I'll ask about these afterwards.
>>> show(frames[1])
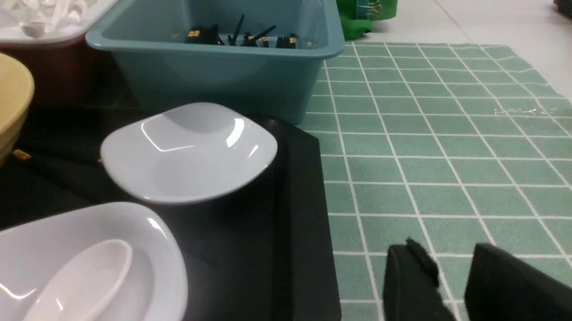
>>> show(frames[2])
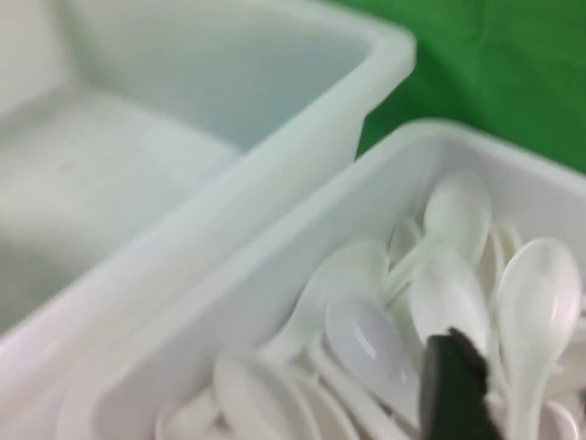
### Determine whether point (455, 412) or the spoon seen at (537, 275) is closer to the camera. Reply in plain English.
Should be point (455, 412).

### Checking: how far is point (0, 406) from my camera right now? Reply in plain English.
Maybe 20.2 cm.

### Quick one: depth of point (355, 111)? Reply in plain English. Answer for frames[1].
Close to 43.7 cm.

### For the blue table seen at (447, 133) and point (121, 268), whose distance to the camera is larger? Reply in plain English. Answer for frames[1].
The blue table seen at (447, 133) lies farther out.

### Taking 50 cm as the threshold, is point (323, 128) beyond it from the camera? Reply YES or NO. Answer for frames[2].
NO

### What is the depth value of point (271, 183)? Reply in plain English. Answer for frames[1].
Roughly 33.3 cm.

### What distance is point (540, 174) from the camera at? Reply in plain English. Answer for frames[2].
Its depth is about 34.2 cm.

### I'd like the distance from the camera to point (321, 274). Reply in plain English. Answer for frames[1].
Close to 22.7 cm.

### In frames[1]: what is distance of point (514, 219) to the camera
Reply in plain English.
31.1 cm or so.

